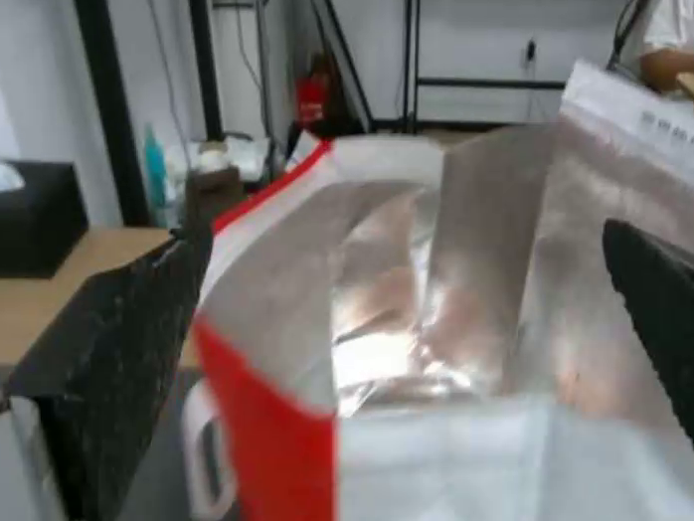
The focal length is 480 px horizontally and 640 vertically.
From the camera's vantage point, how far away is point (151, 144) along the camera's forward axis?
43.96 inches

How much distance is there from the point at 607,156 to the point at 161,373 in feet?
1.149

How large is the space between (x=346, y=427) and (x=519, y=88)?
305.3 centimetres

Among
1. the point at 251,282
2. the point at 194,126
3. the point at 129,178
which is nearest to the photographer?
the point at 251,282

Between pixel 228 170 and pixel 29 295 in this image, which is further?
pixel 228 170

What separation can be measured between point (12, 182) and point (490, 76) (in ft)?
9.061

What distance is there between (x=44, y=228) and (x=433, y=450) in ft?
2.421

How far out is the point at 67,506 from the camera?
7.8 cm

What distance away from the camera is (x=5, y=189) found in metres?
0.757

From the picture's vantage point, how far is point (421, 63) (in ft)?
9.760

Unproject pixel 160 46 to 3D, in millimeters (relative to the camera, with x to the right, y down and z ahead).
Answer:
(-490, -426, 1283)

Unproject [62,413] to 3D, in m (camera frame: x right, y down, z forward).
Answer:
(-0.041, 0.017, 0.073)

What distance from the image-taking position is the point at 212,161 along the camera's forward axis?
1.263 metres

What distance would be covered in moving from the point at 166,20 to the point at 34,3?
513 mm

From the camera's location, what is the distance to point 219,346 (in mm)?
247

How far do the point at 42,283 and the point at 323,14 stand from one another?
2259 mm

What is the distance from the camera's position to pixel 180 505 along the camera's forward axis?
51.3 centimetres

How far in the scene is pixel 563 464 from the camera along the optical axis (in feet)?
0.682

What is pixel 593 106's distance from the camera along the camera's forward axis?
0.345 metres

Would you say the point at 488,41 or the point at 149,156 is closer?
the point at 149,156

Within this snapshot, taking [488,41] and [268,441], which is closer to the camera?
[268,441]

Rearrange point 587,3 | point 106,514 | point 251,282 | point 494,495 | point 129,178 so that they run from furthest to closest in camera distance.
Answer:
point 587,3 > point 129,178 > point 251,282 > point 494,495 > point 106,514

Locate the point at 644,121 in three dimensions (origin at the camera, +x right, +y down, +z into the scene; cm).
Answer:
(20.5, -7.2, 31.6)
